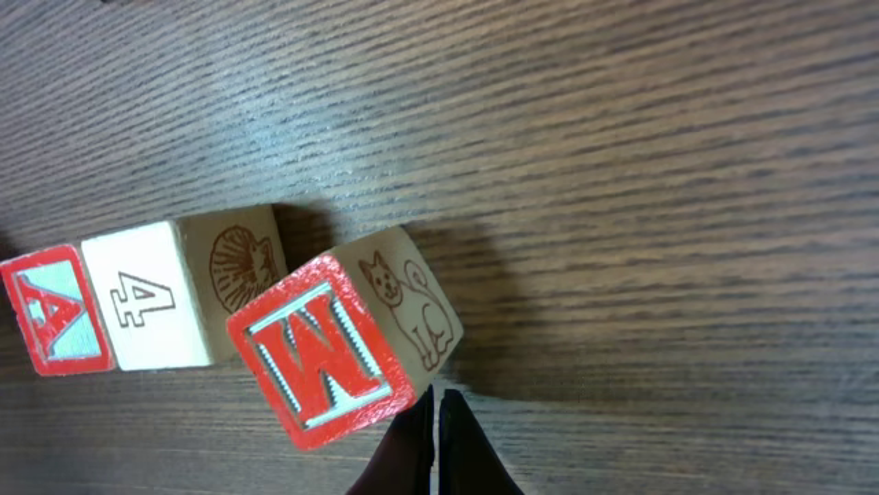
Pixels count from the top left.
Input: narrower than 3 in, the cube at x=346, y=337?
A) Yes
B) No
Output: A
